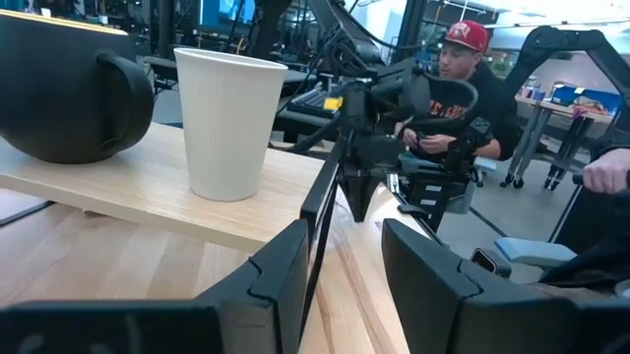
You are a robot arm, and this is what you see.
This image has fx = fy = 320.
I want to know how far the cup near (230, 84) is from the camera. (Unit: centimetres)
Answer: 20.7
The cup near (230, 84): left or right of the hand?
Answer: left
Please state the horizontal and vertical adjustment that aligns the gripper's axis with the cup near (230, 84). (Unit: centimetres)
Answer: 6.7 left, 4.4 up
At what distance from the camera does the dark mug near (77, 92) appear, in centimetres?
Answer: 22.4
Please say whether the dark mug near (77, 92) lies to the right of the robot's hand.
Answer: No
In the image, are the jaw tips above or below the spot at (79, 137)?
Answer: Below
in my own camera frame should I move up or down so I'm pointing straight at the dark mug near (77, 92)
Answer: up
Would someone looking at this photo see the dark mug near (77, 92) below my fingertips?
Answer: No
